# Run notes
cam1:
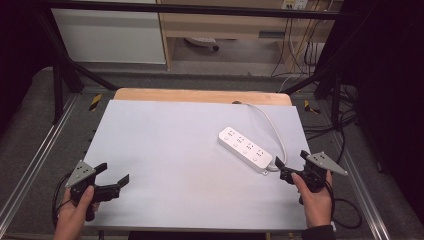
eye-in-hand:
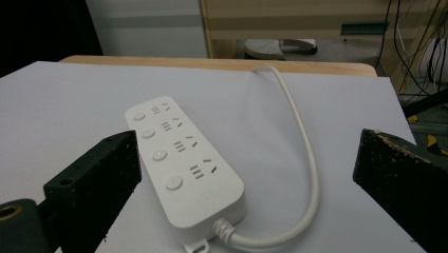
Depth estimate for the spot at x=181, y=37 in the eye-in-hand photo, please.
1.481 m.
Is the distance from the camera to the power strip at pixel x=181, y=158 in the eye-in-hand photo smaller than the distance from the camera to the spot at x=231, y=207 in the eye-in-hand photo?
No.
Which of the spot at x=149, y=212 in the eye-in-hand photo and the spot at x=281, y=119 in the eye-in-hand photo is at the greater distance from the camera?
The spot at x=281, y=119 in the eye-in-hand photo.
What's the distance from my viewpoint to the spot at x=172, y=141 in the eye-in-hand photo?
0.243 m.
